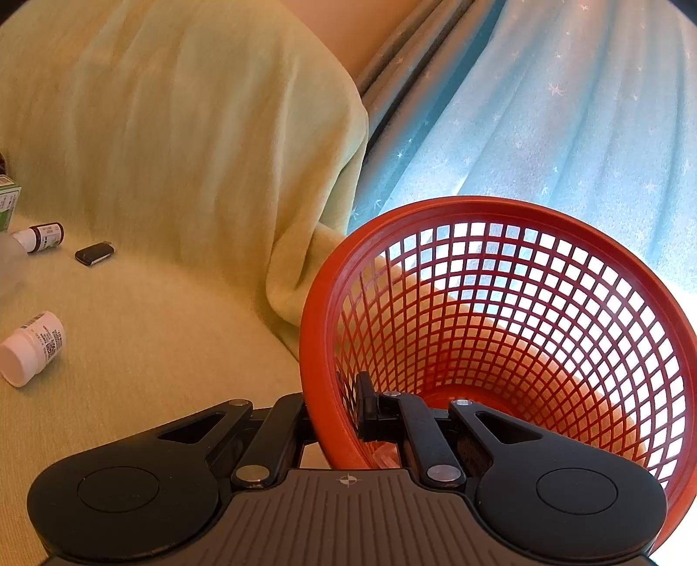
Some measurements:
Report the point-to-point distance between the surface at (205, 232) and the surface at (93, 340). Measured in 3D, the distance from the surface at (205, 232) to the surface at (93, 340) is 22.5 centimetres.
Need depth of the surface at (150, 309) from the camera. From the viewpoint of this photo, the surface at (150, 309) is 30.9 centimetres away.
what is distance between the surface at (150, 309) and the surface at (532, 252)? Taking depth into account, the surface at (150, 309) and the surface at (532, 252) are 35.6 centimetres apart.
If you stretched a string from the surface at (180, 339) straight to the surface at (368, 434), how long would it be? The vector from the surface at (180, 339) to the surface at (368, 434) has a length of 27.5 centimetres.
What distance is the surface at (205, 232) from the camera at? The surface at (205, 232) has a depth from the camera of 38.8 centimetres.
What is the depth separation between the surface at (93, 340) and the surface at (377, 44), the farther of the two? Along the optical axis, the surface at (377, 44) is offset behind the surface at (93, 340) by 33.4 centimetres.
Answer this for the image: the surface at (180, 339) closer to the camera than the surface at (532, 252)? No
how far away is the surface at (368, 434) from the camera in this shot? As far as I can tell, the surface at (368, 434) is 9.5 centimetres from the camera.
